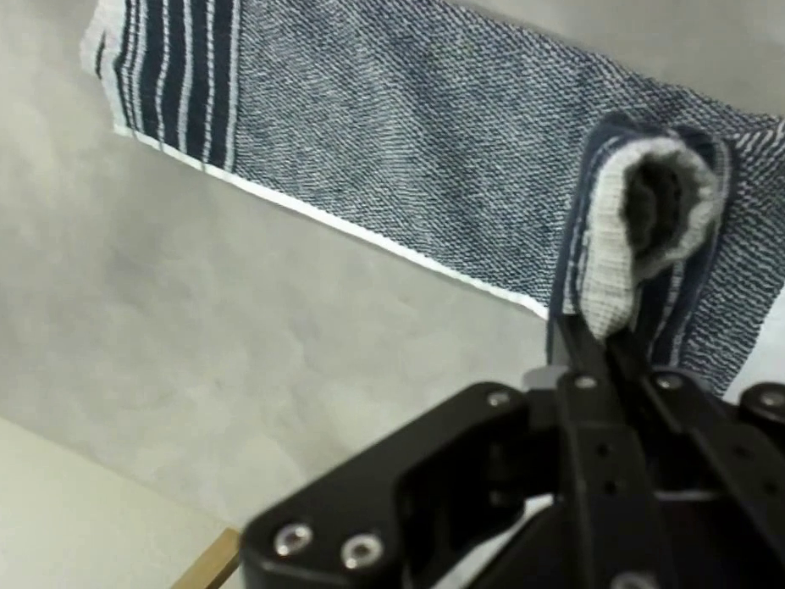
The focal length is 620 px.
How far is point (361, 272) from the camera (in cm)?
44.5
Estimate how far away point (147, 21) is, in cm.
43.3
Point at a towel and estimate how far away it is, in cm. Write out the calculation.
Position in the image: (450, 125)
Opposite edges: (392, 251), (491, 19)
Span in pixels = √((491 - 392)² + (251 - 19)²) = 252 px
Real span ≈ 16.4 cm
Distance from the camera = focal length · real span / span in pixels = 620 · 16.4 / 252 = 40.3 cm
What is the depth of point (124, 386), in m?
0.58
